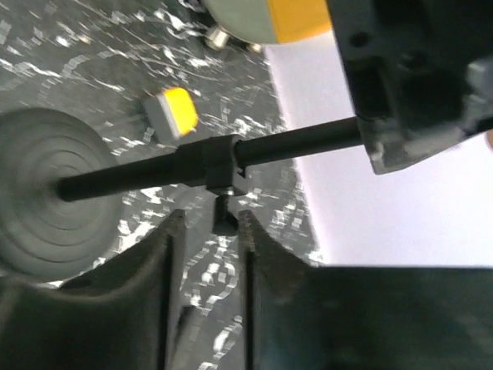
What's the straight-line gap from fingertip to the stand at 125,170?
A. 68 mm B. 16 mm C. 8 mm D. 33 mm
A
